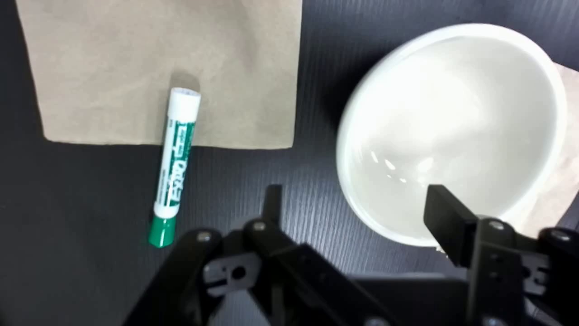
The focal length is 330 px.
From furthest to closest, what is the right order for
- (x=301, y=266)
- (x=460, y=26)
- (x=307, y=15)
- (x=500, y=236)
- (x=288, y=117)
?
(x=288, y=117), (x=307, y=15), (x=460, y=26), (x=500, y=236), (x=301, y=266)

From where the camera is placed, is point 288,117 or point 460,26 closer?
point 460,26

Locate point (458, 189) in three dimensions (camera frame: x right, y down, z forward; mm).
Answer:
(131, 19, 261)

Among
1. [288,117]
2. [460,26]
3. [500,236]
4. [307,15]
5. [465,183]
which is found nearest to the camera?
[500,236]

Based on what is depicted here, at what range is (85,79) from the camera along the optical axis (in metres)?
0.212

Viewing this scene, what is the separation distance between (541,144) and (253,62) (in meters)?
0.207

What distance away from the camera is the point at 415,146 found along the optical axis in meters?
0.248

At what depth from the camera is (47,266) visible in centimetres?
26.3

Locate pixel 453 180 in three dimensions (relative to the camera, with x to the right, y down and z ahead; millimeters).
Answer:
(126, 12, 259)

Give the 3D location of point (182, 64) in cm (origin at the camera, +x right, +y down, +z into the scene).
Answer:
(-7.1, -6.4, 21.3)

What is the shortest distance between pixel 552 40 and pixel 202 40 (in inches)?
9.20

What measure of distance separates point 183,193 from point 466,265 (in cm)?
19.1

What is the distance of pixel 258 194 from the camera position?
253 millimetres

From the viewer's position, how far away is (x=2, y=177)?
23.3cm

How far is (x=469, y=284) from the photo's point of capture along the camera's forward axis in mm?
83

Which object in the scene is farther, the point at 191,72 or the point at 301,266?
the point at 191,72

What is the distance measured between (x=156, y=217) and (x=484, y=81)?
245mm

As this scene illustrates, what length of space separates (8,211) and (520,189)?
37.9 cm

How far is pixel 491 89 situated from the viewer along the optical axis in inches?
8.94

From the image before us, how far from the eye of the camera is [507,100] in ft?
0.744

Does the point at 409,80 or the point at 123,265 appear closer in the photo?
the point at 409,80

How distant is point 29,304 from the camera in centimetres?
27.5

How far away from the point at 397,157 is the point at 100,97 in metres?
0.210
